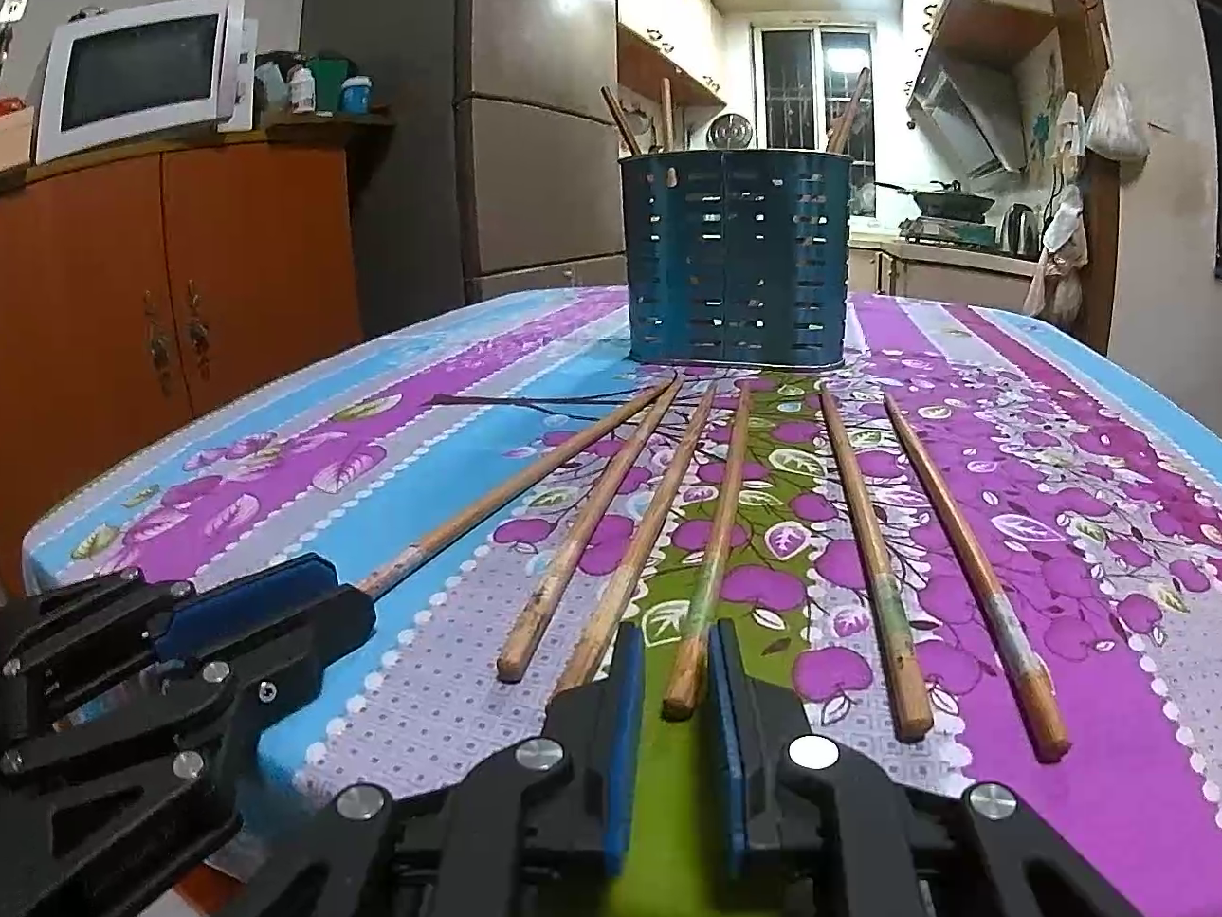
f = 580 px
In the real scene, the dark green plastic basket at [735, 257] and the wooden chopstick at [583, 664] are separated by 28 cm, point to point.
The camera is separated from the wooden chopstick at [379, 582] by 15 cm.
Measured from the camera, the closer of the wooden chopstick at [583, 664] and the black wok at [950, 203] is the wooden chopstick.
